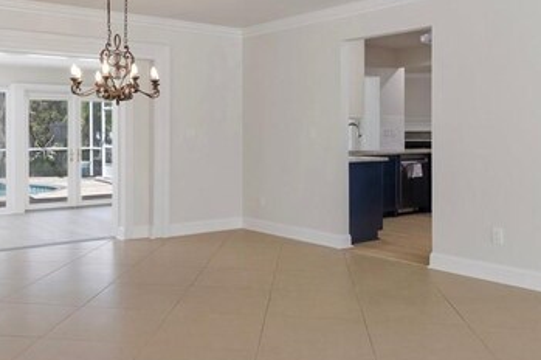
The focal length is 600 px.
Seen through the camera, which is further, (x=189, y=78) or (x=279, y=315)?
(x=189, y=78)

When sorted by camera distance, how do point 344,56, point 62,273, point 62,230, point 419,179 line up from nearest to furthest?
point 62,273
point 344,56
point 62,230
point 419,179

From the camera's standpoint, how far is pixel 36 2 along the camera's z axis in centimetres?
560

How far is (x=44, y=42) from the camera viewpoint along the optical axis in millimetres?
5774

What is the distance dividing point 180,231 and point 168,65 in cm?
192

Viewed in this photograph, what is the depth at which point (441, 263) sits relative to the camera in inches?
216

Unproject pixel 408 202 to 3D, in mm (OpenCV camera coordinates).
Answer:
(1947, 303, 8904)

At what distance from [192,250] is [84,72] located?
5.30 m

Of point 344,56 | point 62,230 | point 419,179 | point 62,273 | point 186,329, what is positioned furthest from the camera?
point 419,179

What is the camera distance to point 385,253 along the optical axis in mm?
6205

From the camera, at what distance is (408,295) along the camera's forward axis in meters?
4.68

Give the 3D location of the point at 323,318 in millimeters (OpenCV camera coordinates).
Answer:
(333, 899, 4080)

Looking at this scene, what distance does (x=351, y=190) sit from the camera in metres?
6.49

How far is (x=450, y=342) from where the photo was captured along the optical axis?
3700 mm

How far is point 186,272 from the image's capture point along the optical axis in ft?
17.2

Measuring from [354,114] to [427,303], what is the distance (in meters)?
4.16

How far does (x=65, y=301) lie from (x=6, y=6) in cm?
299

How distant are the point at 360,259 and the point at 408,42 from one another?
4517 mm

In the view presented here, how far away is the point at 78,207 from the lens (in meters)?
9.80

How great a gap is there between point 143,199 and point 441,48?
3585 millimetres

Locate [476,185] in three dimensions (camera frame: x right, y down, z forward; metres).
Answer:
(1.69, 0.03, 5.19)

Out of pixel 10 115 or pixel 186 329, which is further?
pixel 10 115
